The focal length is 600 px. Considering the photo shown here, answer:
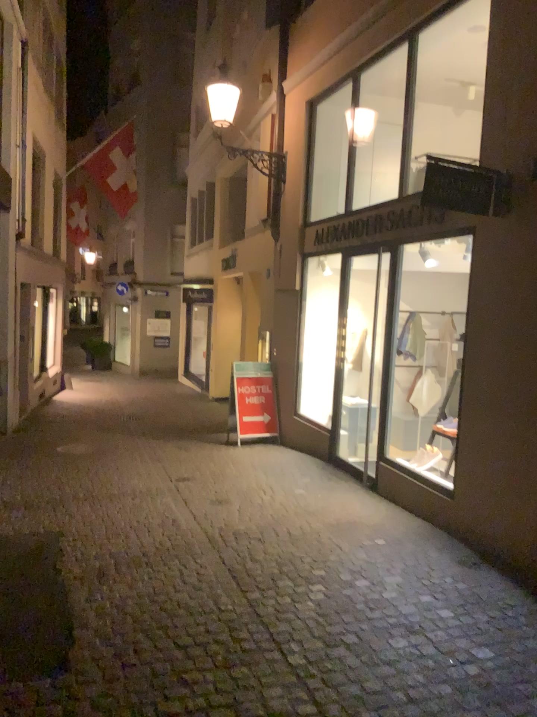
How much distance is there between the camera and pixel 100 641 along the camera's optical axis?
9.88ft

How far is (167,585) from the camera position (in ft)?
12.2

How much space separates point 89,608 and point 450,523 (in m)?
2.88

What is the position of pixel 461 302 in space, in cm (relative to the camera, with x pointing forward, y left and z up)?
(474, -154, 38)

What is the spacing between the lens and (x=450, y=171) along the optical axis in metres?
4.26

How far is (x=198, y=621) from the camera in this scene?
3254 millimetres

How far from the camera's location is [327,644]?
3.07 metres

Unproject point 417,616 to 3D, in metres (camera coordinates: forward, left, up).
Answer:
(3.39, -0.85, -1.50)

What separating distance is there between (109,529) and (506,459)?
9.94ft

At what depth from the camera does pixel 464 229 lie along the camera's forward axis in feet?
15.6

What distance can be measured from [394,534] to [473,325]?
1.78 meters

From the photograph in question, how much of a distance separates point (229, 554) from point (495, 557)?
1896mm

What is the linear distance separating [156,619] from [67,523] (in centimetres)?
174

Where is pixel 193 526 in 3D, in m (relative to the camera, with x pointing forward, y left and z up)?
(4.86, 0.60, -1.43)

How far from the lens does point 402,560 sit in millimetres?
4258

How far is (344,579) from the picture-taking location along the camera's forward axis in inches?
153

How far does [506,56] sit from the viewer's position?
14.1 feet
